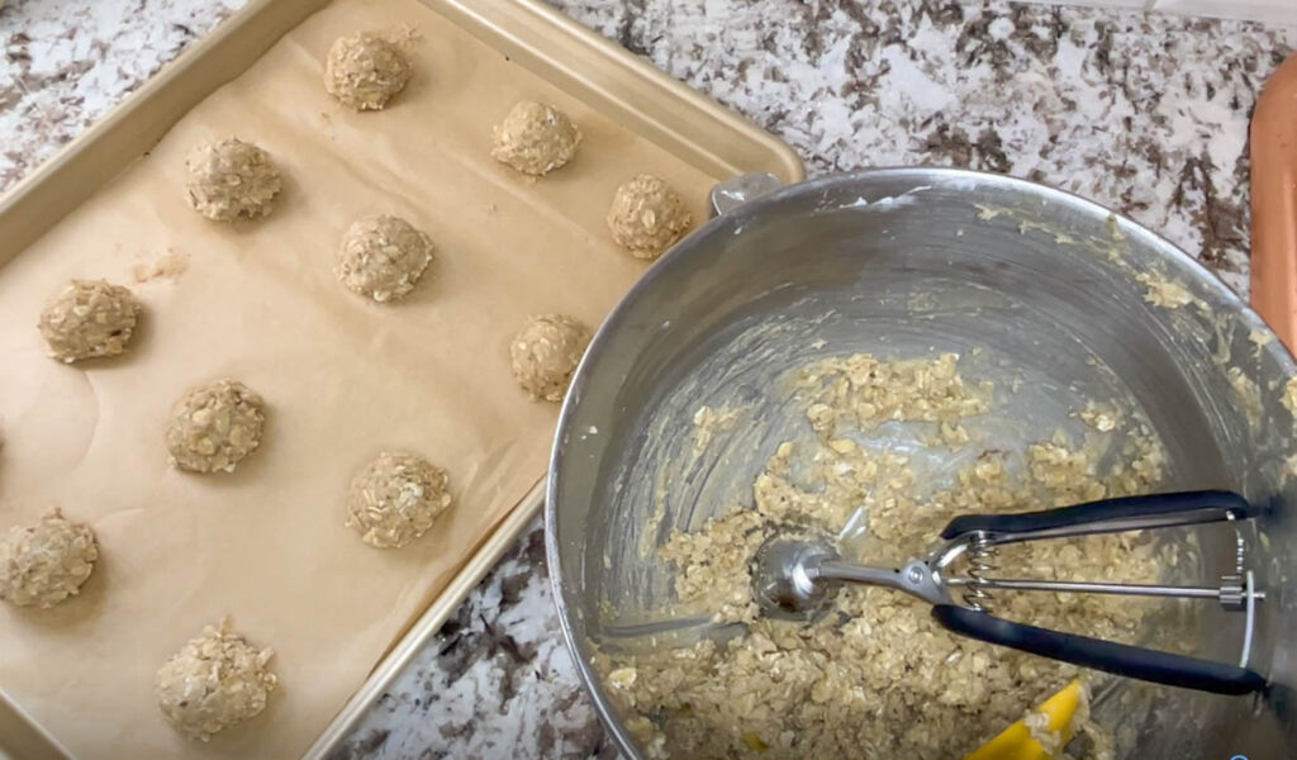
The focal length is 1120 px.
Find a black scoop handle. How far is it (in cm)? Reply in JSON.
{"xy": [1101, 654], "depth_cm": 38.1}
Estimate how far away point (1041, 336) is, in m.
0.464
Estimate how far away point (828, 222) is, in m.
0.428
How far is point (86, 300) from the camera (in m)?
0.546
